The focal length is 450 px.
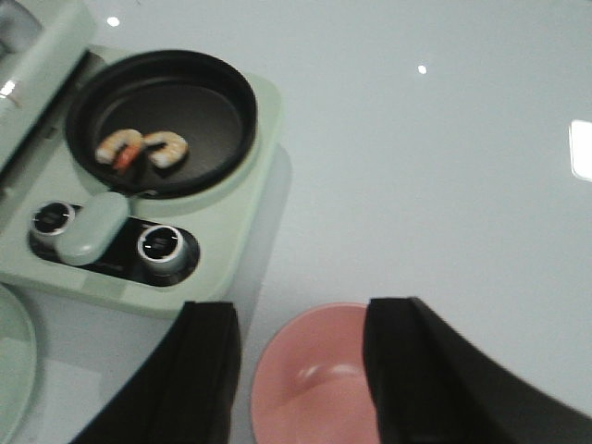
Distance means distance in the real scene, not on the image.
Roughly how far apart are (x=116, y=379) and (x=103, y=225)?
0.13 m

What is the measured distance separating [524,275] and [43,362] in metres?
0.41

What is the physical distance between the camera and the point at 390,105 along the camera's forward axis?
530 mm

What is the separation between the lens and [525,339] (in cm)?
37.9

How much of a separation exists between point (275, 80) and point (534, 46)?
34.2 centimetres

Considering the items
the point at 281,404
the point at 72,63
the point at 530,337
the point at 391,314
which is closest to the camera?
the point at 391,314

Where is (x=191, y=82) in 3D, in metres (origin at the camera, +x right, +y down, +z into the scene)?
(-0.102, -0.128, 0.454)

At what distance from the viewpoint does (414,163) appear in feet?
1.58

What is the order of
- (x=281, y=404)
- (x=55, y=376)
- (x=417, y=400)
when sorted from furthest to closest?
(x=55, y=376) → (x=281, y=404) → (x=417, y=400)

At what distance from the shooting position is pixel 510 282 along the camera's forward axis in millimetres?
408

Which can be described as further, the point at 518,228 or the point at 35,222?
the point at 518,228

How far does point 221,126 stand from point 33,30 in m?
0.17

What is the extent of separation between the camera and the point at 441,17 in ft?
2.06

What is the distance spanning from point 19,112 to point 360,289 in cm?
31.3

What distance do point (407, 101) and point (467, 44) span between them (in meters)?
0.14

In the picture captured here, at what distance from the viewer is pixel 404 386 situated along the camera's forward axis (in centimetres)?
8.1

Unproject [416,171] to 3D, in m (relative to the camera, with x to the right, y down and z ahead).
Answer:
(0.129, -0.042, 0.476)

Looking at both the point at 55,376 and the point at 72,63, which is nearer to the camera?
the point at 55,376

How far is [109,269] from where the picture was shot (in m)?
0.34

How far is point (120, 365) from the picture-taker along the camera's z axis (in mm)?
360

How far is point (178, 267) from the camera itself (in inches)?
13.19

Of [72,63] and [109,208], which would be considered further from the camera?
[72,63]

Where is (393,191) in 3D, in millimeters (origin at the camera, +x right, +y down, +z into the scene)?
(101, -21, 462)
